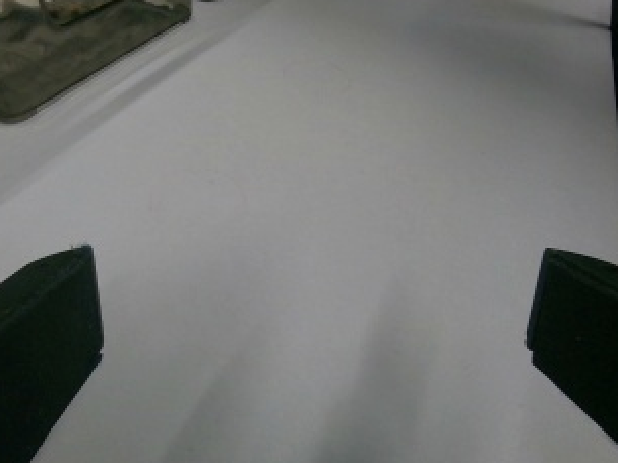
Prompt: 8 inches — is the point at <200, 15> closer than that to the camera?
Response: No

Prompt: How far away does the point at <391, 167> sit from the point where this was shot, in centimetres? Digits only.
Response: 22

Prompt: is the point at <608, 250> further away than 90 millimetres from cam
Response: Yes

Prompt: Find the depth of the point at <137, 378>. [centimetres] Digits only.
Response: 13

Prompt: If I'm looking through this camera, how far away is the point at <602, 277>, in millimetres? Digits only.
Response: 75

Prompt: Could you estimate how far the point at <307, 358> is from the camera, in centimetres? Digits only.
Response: 14

